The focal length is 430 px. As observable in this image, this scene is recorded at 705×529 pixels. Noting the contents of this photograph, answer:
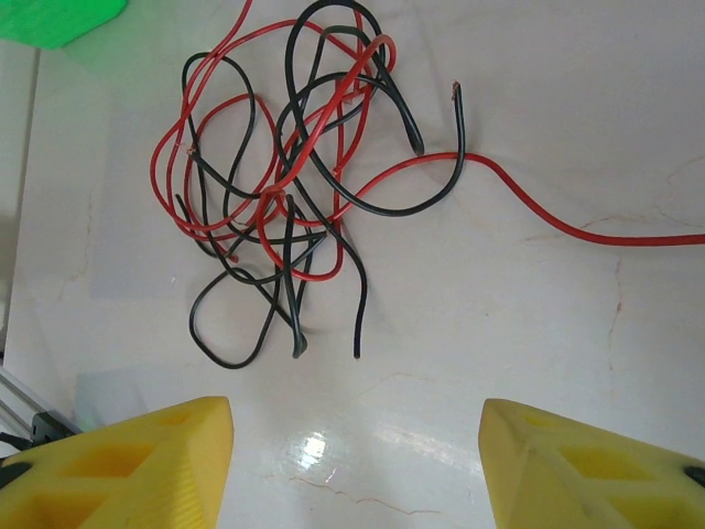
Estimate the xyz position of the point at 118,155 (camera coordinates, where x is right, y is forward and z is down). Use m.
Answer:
(-0.220, 0.407, -0.103)

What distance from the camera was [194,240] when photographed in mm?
328

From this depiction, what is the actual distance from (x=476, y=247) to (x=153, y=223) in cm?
27.9

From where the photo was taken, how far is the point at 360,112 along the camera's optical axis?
0.794 ft

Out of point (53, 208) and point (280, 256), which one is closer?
point (280, 256)

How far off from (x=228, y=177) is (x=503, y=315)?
207 millimetres

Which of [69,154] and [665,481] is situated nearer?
[665,481]

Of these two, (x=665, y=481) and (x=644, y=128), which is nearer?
(x=665, y=481)

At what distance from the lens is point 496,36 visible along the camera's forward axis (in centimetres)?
20.0

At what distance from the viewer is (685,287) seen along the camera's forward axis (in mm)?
153

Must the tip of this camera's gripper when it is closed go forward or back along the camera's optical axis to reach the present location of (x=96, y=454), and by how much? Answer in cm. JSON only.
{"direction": "back", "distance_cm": 2.4}

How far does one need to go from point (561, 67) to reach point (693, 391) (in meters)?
0.136

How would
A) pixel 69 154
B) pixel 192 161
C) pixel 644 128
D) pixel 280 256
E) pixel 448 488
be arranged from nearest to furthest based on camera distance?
pixel 644 128, pixel 448 488, pixel 280 256, pixel 192 161, pixel 69 154

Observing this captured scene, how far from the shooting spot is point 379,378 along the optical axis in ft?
0.738

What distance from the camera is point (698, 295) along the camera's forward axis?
151 millimetres

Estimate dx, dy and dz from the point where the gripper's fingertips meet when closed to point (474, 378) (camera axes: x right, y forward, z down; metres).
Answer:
(0.055, 0.102, 0.018)

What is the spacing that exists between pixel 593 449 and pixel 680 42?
16.4cm

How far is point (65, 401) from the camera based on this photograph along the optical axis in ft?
1.448

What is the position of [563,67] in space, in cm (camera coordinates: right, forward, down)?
(9.0, 18.2, -8.3)

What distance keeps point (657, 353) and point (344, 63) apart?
212 mm

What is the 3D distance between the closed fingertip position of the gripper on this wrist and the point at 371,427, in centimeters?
14.2

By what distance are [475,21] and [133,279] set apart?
0.329m

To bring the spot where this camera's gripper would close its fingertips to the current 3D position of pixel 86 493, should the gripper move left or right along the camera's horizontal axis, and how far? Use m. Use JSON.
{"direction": "left", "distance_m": 0.037}

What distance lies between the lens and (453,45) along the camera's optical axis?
21.2 cm

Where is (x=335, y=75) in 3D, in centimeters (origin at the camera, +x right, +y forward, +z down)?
(-0.9, 24.7, -10.8)

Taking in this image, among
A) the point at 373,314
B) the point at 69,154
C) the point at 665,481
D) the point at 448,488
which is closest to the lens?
the point at 665,481

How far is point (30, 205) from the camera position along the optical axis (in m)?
0.538
